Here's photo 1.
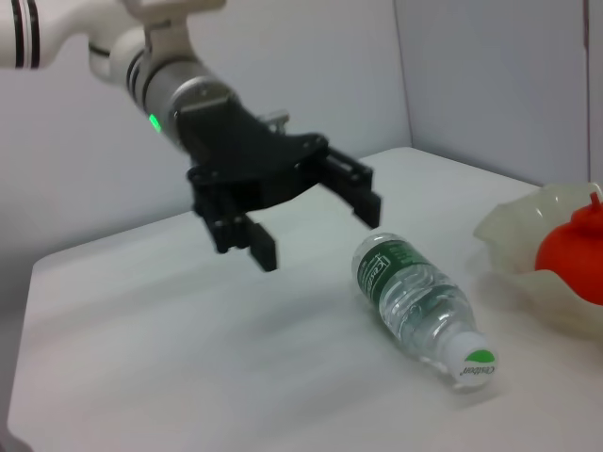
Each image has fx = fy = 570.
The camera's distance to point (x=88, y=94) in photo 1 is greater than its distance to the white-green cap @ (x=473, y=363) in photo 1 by 42.7 cm.
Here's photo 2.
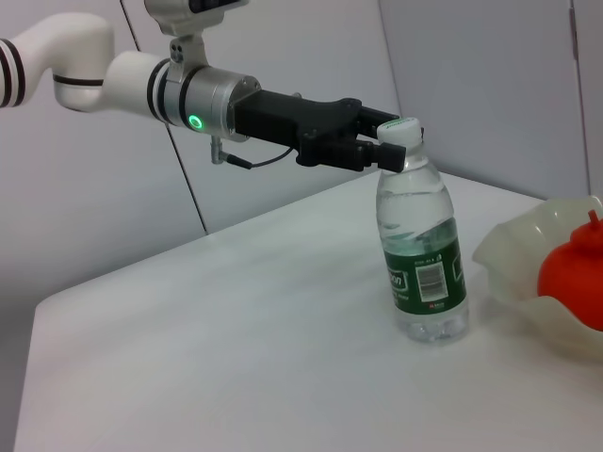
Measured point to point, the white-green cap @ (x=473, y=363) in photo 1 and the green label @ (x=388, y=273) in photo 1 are 10.6 cm apart.
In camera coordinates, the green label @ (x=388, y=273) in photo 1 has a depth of 44.6 cm.
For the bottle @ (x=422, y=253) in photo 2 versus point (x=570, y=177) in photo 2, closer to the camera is the bottle @ (x=422, y=253) in photo 2.
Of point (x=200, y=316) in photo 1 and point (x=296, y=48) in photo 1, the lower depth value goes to point (x=200, y=316) in photo 1.
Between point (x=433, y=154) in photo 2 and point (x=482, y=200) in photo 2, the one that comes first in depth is point (x=482, y=200) in photo 2.
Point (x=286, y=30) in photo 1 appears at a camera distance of 84.7 cm.
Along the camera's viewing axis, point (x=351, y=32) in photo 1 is 88.1 cm out.
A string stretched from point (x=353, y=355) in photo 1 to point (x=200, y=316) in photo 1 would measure 17.8 cm.
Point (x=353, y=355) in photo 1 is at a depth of 45.3 cm.
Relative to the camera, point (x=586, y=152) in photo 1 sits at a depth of 60.3 cm.
